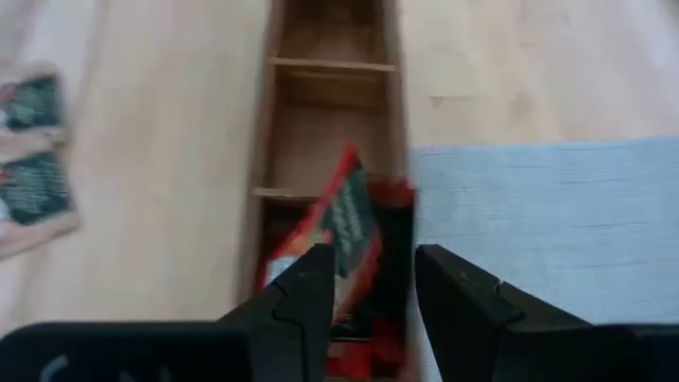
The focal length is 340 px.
Q: What's the sideways correction so the jaws line up with the red tea packet at (337, 224)? (Unit: inches)
A: 0.5 to the left
Q: distance from camera to the red tea packet at (337, 224)? (Unit: inches) Digits only.
A: 4.8
